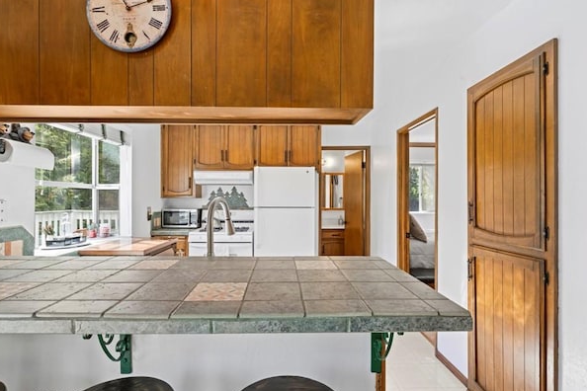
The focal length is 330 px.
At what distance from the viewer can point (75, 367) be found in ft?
3.89

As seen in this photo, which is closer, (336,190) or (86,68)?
(86,68)

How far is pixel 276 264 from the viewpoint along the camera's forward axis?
144 centimetres

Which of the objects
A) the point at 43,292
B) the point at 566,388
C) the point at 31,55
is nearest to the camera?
the point at 43,292

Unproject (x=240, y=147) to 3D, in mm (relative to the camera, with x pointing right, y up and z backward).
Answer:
(-653, 589, -4021)

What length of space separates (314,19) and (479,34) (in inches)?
58.5

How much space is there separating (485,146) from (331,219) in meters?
3.68

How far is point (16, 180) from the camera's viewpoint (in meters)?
1.94

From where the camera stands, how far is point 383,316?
32.8 inches

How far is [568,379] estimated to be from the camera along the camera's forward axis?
152 cm

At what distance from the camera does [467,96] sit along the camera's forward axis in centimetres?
231

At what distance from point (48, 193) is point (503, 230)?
10.6 feet

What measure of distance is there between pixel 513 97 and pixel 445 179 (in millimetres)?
902

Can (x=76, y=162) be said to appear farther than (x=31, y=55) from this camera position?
Yes

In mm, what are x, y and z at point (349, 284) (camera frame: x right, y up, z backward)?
(184, -297, -1094)

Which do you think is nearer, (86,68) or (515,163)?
(86,68)

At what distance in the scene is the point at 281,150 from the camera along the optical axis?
4.00 m

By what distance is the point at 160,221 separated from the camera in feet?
13.4

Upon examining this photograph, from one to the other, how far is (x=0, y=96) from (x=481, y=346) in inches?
115

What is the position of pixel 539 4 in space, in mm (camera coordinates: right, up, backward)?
(1254, 977, -1704)

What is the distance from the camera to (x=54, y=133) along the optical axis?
8.69 feet

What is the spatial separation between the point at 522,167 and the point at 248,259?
60.3 inches

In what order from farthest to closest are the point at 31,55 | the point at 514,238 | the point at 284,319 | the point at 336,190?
the point at 336,190, the point at 514,238, the point at 31,55, the point at 284,319
